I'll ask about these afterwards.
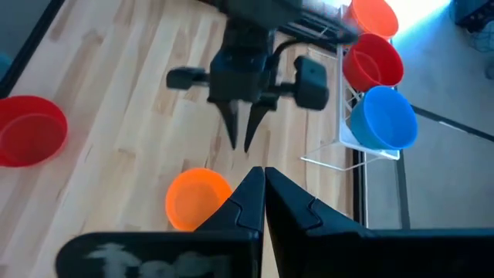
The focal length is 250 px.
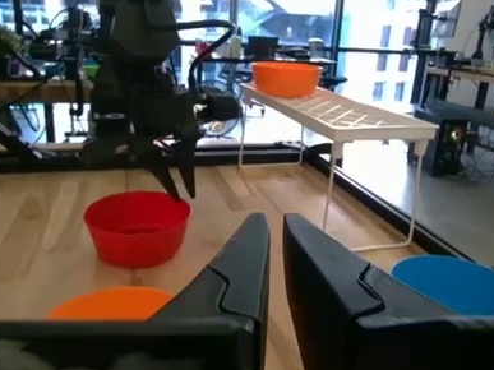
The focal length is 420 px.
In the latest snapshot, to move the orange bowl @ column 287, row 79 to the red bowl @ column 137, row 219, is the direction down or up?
down

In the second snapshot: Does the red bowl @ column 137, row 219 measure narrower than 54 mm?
No

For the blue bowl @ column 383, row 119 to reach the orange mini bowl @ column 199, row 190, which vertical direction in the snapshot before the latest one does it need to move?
down

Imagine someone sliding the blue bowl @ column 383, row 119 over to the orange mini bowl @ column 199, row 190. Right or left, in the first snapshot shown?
left

